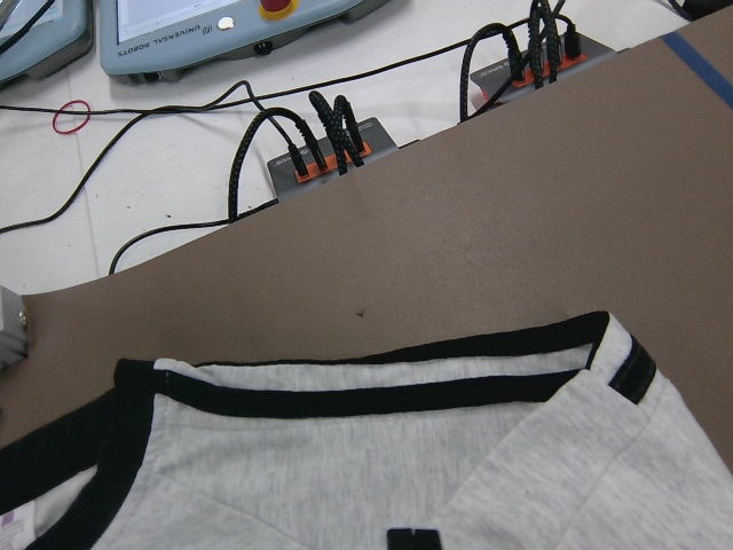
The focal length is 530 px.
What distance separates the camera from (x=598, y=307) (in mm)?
230

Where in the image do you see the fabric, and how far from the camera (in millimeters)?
(343,482), 211 millimeters

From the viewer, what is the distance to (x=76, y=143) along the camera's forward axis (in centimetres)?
48.8

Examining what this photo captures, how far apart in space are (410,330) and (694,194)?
0.148m

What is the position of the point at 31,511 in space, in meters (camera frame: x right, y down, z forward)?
(-0.145, 0.102, 0.226)

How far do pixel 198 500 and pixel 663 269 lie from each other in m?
0.222

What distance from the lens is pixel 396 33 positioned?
0.482 meters

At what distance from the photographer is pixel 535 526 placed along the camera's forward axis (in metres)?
0.178

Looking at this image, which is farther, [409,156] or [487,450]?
[409,156]

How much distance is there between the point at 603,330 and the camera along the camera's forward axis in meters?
0.213

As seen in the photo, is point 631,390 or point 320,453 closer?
point 631,390

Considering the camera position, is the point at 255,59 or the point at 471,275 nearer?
the point at 471,275

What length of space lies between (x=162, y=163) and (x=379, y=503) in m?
0.363

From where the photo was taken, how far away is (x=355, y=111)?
1.467 feet

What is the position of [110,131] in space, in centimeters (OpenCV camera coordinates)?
(-23.8, -13.1, 48.8)

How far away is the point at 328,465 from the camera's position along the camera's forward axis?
8.46 inches

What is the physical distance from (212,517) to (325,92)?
0.359 metres

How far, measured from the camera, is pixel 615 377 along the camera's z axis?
0.638 feet
